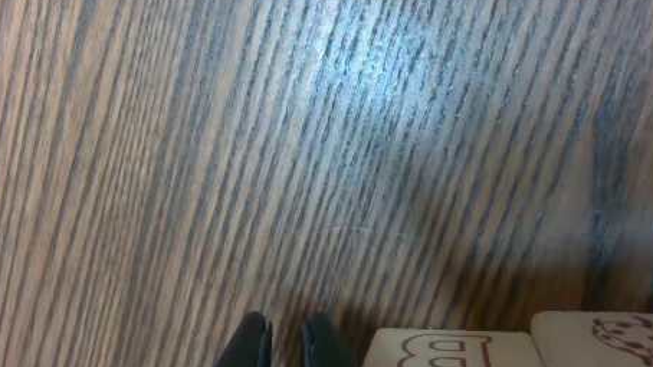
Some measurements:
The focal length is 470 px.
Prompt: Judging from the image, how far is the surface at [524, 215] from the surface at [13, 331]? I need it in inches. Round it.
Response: 6 in

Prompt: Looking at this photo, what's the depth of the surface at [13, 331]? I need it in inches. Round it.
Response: 5 in

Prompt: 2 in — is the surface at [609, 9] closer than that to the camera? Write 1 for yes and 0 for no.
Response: 0

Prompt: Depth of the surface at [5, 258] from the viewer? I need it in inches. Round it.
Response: 5 in

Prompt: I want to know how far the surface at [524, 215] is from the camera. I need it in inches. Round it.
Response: 4 in

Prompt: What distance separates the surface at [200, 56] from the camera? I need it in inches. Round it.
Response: 4 in

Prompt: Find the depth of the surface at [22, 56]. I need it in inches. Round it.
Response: 5 in

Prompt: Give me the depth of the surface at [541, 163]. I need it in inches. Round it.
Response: 4 in

